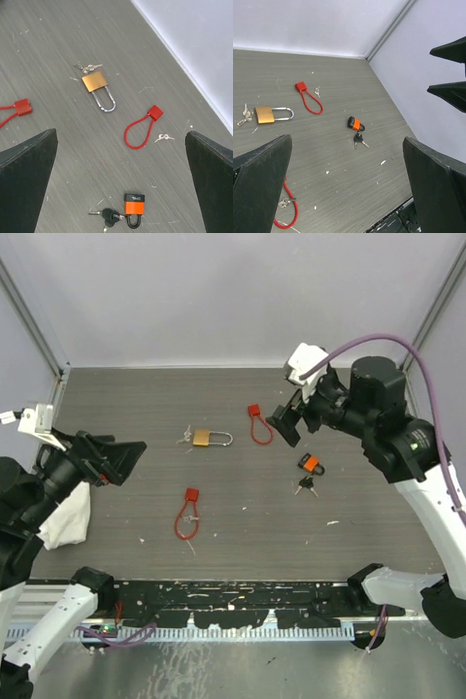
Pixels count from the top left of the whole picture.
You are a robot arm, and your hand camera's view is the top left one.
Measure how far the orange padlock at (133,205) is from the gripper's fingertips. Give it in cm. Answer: 40.2 centimeters
